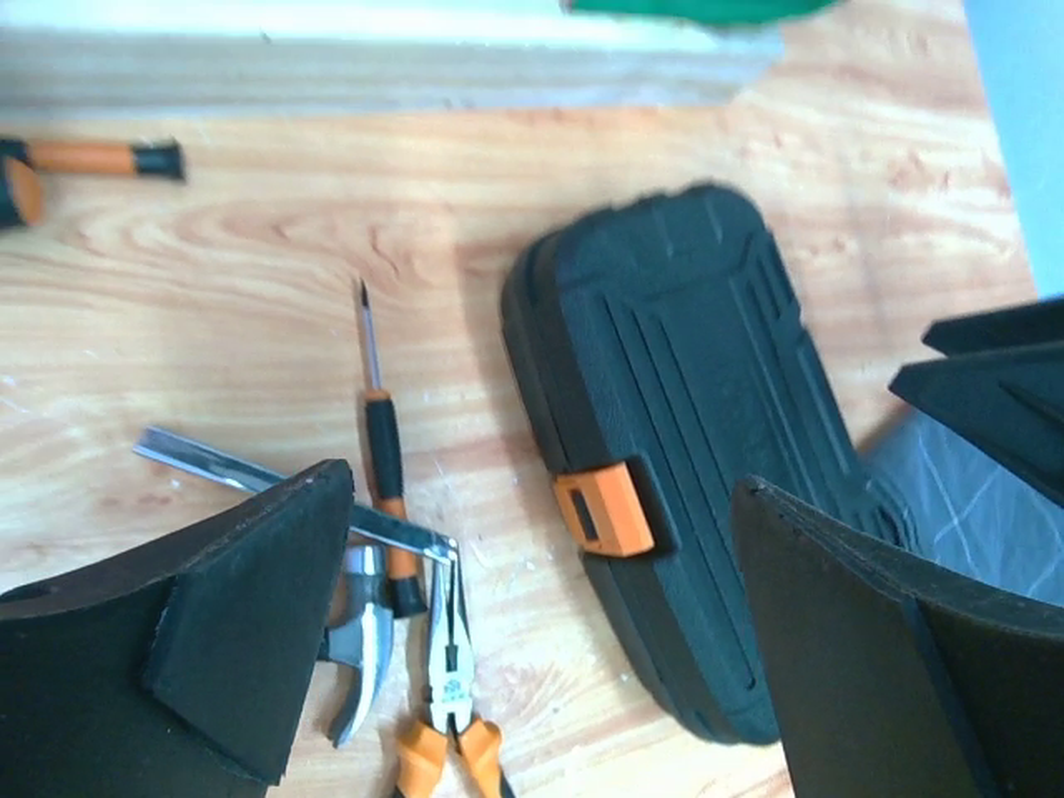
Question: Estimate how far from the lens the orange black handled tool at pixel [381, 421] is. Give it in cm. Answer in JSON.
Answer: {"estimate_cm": 27.0}

